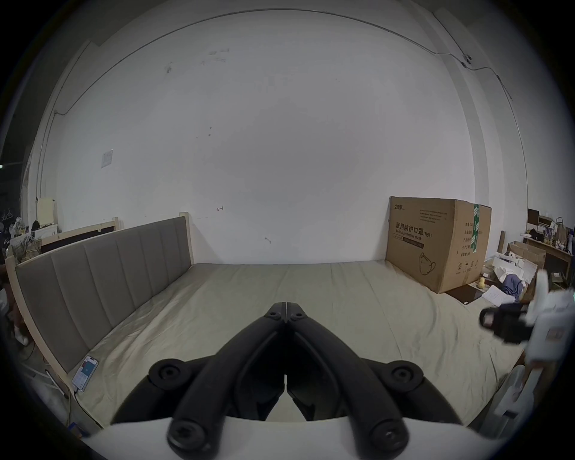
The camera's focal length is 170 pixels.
What's the z-distance of the spot at (x=390, y=148) from the camera in millimetres?
Depth: 1070 millimeters.
what depth is the spot at (x=184, y=337) at
I need it in millimetres.
Estimated at 436 millimeters.
How much is the distance from the spot at (x=279, y=184) to the spot at (x=184, y=337) in millimetres?
Straight line: 995 millimeters.
